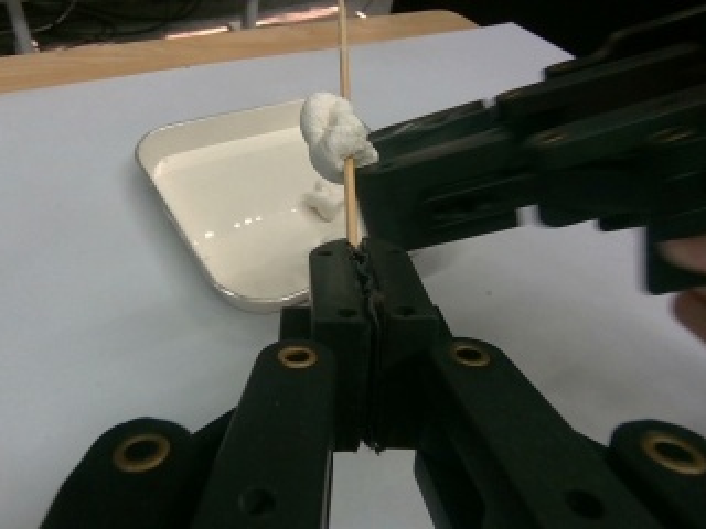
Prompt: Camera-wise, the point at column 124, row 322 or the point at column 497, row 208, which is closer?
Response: the point at column 497, row 208

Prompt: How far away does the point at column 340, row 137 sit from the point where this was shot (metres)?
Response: 0.104 metres

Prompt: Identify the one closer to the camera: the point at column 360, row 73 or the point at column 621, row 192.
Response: the point at column 621, row 192

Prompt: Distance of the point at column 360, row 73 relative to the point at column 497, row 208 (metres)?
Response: 0.343 metres

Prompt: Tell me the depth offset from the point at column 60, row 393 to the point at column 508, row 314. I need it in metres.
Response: 0.080 metres

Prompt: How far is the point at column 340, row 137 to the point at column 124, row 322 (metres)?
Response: 0.158 metres

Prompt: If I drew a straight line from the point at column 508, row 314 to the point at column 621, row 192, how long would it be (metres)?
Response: 0.169 metres

